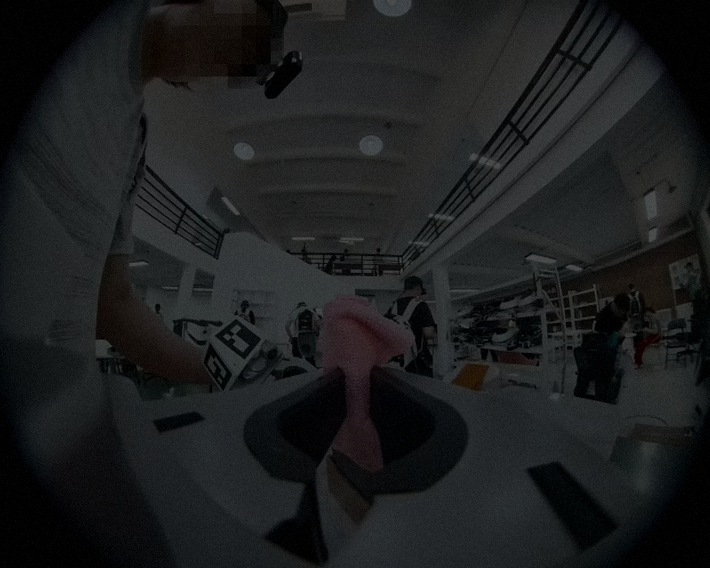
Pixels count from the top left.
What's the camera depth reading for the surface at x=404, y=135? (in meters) About 3.97 m from the camera.
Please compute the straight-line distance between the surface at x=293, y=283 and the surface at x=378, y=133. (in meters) Looks like 4.99 m.
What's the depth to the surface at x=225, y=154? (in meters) I'd say 3.61 m.
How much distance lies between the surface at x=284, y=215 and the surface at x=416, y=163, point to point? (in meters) I get 5.87 m.
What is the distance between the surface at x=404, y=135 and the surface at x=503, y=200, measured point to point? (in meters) Just about 4.15 m.
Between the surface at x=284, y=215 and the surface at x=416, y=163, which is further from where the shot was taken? I'd go with the surface at x=284, y=215.
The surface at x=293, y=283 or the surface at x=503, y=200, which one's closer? It's the surface at x=503, y=200.
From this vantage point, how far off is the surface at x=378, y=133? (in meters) Estimated at 3.95 m.
